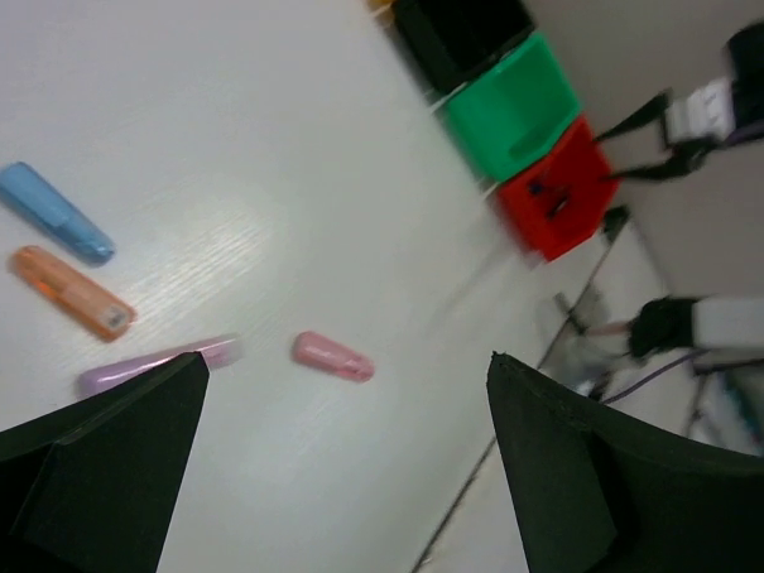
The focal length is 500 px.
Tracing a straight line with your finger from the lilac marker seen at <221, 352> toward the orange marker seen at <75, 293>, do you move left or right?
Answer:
left
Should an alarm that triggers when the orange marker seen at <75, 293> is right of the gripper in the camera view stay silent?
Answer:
yes
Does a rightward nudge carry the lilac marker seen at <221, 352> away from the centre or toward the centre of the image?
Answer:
toward the centre
